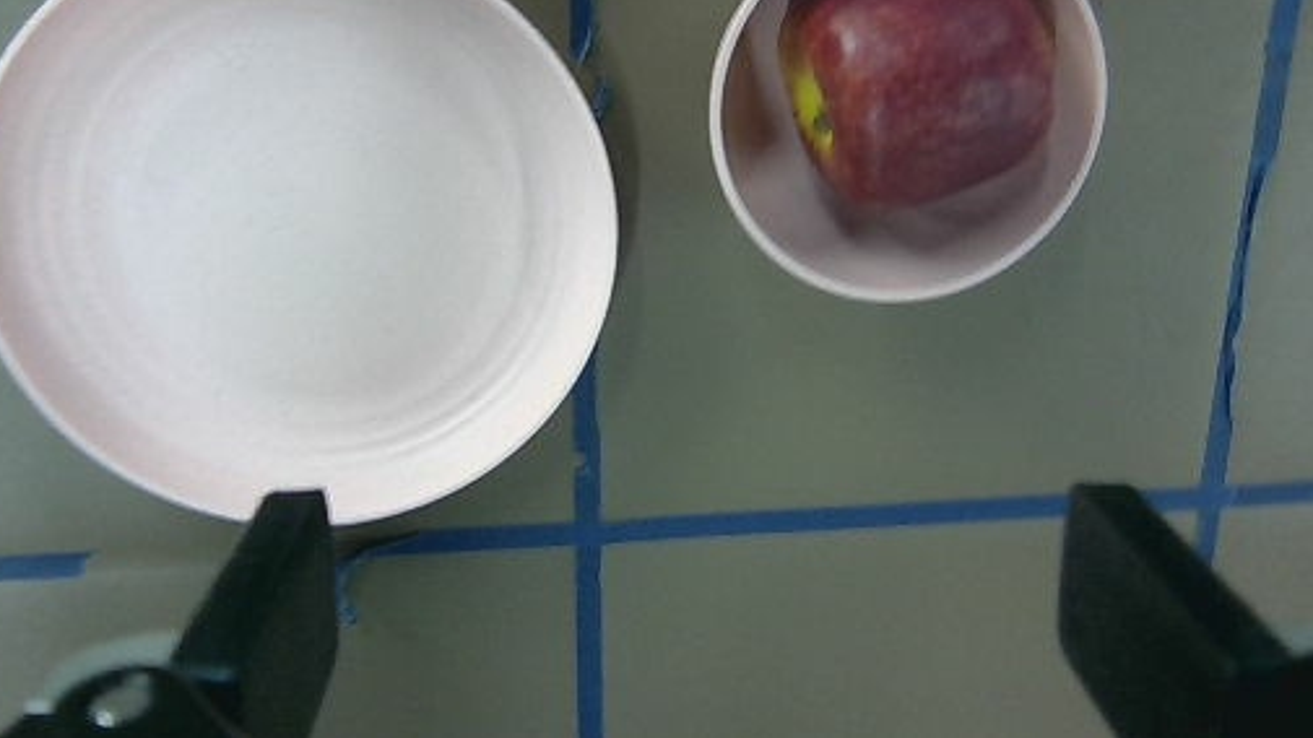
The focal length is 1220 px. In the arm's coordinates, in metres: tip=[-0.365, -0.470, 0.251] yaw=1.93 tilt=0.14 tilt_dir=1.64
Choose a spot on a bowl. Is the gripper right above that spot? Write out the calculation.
Bowl: pixel (755, 167)
Where the gripper would land: (561, 172)
Gap right in the image ≈ 0.059 m
Gap up in the image ≈ 0.003 m
Image right, in the arm's axes = (cos(yaw), sin(yaw)) = (cos(1.93), sin(1.93)) = (-0.352, 0.936)
Image up, in the arm's axes = (-sin(yaw), cos(yaw)) = (-0.936, -0.352)
Move = gap right · image right + gap up · image up = 0.059 · (-0.352, 0.936) + 0.003 · (-0.936, -0.352) = (-0.024, 0.054) m
Goal = tip + move = (-0.365, -0.470) + (-0.024, 0.054) = (-0.389, -0.416) m
Distance to move = √((-0.024)² + 0.054²) = 0.059 m
Lined up (within 0.02 m)? 0.059 ≥ 0.02, so no
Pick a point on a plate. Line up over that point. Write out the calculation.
Plate: pixel (289, 214)
Where the gripper would land: (561, 172)
Gap right in the image ≈ -0.088 m
Gap up in the image ≈ -0.014 m
Image right, in the arm's axes = (cos(yaw), sin(yaw)) = (cos(1.93), sin(1.93)) = (-0.352, 0.936)
Image up, in the arm's axes = (-sin(yaw), cos(yaw)) = (-0.936, -0.352)
Move = gap right · image right + gap up · image up = -0.088 · (-0.352, 0.936) + (-0.014) · (-0.936, -0.352) = (0.044, -0.077) m
Goal = tip + move = (-0.365, -0.470) + (0.044, -0.077) = (-0.321, -0.547) m
Distance to move = √(0.044² + (-0.077)²) = 0.089 m
Lined up before the move (within 0.02 m)? 0.089 ≥ 0.02, so no
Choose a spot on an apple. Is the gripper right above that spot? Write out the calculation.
Apple: pixel (924, 79)
Where the gripper would land: (561, 172)
Gap right in the image ≈ 0.097 m
Gap up in the image ≈ 0.034 m
Image right, in the arm's axes = (cos(yaw), sin(yaw)) = (cos(1.93), sin(1.93)) = (-0.352, 0.936)
Image up, in the arm's axes = (-sin(yaw), cos(yaw)) = (-0.936, -0.352)
Move = gap right · image right + gap up · image up = 0.097 · (-0.352, 0.936) + 0.034 · (-0.936, -0.352) = (-0.066, 0.079) m
Goal = tip + move = (-0.365, -0.470) + (-0.066, 0.079) = (-0.431, -0.391) m
Distance to move = √((-0.066)² + 0.079²) = 0.103 m
Lined up (within 0.02 m)? 0.103 ≥ 0.02, so no
